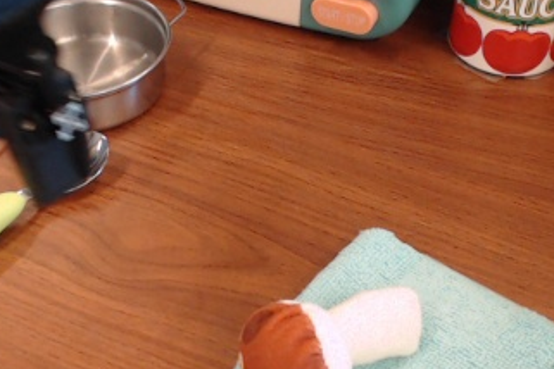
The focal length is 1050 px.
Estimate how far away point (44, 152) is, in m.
0.386
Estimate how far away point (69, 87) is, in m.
0.370
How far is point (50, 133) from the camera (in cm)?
37.3
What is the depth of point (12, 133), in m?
0.367
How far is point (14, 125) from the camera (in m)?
0.362
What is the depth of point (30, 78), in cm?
36.1
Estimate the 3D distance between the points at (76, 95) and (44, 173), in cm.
3.1
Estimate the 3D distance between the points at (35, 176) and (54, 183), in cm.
1.4
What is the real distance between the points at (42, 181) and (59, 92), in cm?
3.7
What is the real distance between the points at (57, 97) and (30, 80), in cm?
1.1
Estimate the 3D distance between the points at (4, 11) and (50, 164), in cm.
5.7
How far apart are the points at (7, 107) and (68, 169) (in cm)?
4.4
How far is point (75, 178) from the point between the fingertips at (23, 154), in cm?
3.3
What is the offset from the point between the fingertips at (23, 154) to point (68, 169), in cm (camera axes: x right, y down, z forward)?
2.3, 0.8, -2.4
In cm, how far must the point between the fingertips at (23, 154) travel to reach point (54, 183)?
3.4
